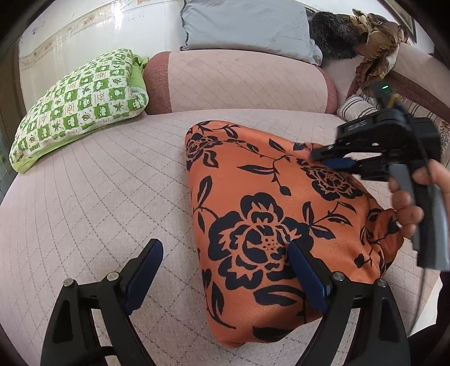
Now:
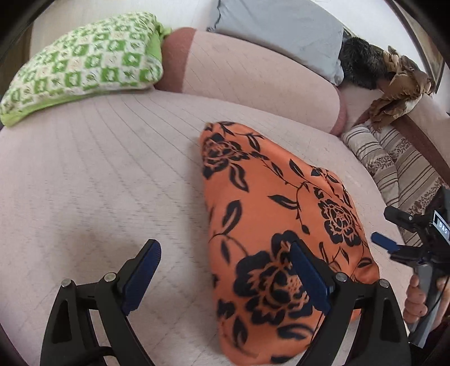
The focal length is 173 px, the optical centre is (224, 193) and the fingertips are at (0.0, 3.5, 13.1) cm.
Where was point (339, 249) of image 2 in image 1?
[337, 203]
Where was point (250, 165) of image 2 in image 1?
[222, 148]
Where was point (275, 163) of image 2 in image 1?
[251, 144]
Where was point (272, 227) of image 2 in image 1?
[242, 191]
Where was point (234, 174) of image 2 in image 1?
[207, 158]
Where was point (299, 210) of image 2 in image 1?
[277, 173]
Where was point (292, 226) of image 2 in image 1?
[266, 189]
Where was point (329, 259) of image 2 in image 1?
[323, 215]
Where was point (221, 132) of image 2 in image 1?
[199, 132]
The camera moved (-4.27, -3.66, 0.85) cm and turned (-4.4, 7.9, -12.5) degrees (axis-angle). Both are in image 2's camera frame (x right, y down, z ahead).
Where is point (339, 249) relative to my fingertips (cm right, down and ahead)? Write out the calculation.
Match in image 1: (337, 203)
Lens distortion: too large to triangulate
Depth ~ 15.4 cm
Right of the camera ~ 12.9 cm
Down from the camera ~ 6.2 cm
Offset = (right, down, depth) - fingertips = (12.9, 6.2, 15.4) - (0.0, 3.5, 13.1) = (12.9, 2.7, 2.3) cm
Would closing now pinch that exact spot? no
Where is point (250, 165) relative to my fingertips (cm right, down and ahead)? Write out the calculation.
Match in image 1: (222, 148)
Lens distortion: small
Without the rotation = (222, 148) rotated by (4.4, -7.9, 12.5) degrees = (209, 131)
Parallax in x = 209 - 250 = -41 px
Pixels from centre = 209 - 224 = -15 px
Depth = (focal length * move right - pixels from centre * move ahead) / parallax = (173 * (-4.27) - (-15) * 0.85) / (-41) = (-738.71 - (-12.75)) / (-41) = -725.96 / (-41) = 17.7 cm
Right of the camera = (x - centre x) * depth / focal length = (250 - 224) * 17.7 / 173 = 2.7 cm
Down from the camera = (y - centre y) * depth / focal length = (165 - 193) * 17.7 / 173 = -2.9 cm
Offset = (right, down, depth) - fingertips = (2.7, -2.9, 17.7) - (0.0, 3.5, 13.1) = (2.7, -6.4, 4.6) cm
Would closing now pinch that exact spot? no
